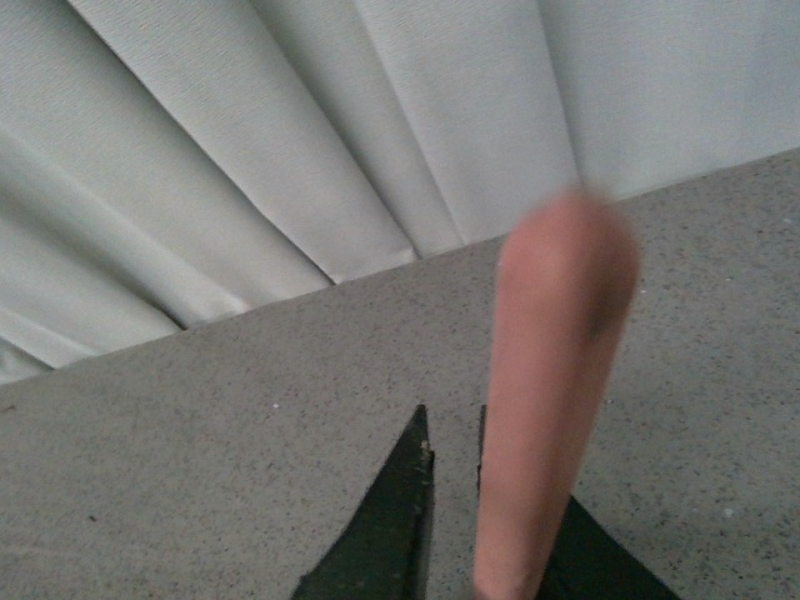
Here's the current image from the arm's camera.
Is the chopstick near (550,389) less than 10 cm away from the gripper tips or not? Yes.
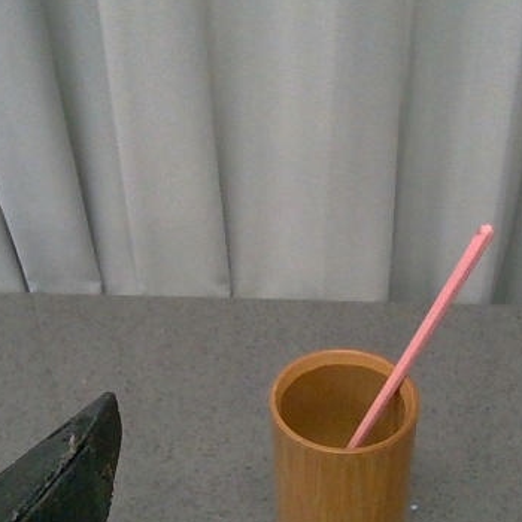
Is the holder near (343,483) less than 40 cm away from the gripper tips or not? Yes.
